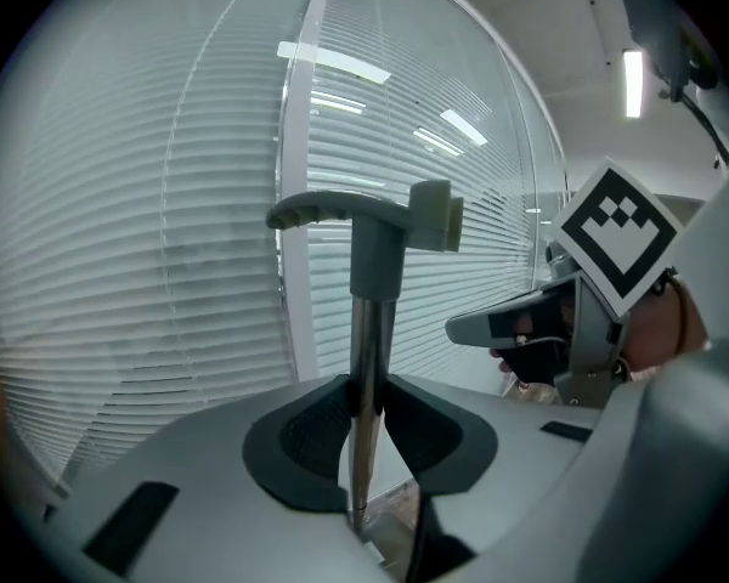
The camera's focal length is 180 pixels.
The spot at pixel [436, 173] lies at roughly 33.3cm from the camera.
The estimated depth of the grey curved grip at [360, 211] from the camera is 7.3cm.
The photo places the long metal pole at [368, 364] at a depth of 9.0cm.
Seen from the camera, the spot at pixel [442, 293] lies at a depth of 41.1cm.
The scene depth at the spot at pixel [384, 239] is 7.6cm.
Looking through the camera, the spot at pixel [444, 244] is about 7.2cm away.
